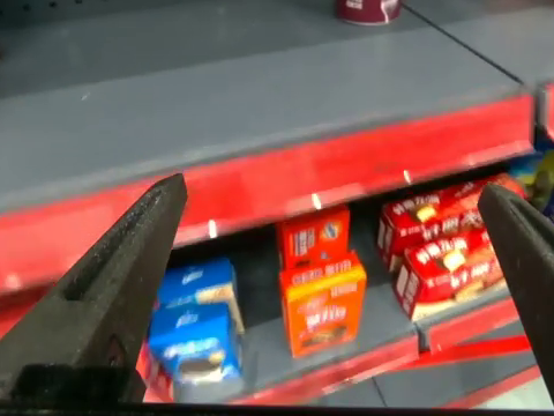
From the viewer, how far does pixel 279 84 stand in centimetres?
29.1

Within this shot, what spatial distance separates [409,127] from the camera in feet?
0.81

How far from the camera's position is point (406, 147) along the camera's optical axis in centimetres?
25.1

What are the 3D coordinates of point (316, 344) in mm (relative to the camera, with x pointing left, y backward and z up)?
(-57, -546, -197)

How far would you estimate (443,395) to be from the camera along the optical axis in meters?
0.91

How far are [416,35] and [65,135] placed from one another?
0.29 m

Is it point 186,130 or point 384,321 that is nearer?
point 186,130

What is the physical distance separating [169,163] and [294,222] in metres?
0.30

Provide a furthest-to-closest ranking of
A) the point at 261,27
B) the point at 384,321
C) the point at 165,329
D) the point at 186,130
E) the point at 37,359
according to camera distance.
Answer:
the point at 384,321
the point at 165,329
the point at 261,27
the point at 186,130
the point at 37,359

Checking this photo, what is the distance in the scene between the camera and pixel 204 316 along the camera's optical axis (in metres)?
0.47

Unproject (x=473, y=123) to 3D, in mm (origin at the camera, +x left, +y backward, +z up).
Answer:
(-136, -256, 59)

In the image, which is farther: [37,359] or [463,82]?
[463,82]

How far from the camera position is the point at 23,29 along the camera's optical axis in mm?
394

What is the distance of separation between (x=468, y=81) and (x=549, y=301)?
227 millimetres

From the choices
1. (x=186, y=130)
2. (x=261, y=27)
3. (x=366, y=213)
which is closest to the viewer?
(x=186, y=130)

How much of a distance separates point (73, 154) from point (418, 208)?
48.9 cm

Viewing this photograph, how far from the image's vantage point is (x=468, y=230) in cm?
55.3

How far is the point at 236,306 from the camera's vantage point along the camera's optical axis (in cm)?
52.4

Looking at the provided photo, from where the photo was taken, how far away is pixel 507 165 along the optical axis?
2.172ft

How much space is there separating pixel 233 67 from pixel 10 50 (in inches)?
8.38

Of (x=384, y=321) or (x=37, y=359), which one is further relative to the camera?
(x=384, y=321)

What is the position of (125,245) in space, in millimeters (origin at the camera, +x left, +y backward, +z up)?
(37, -95, -9)

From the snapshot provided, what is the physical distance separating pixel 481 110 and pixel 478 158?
3.5 cm
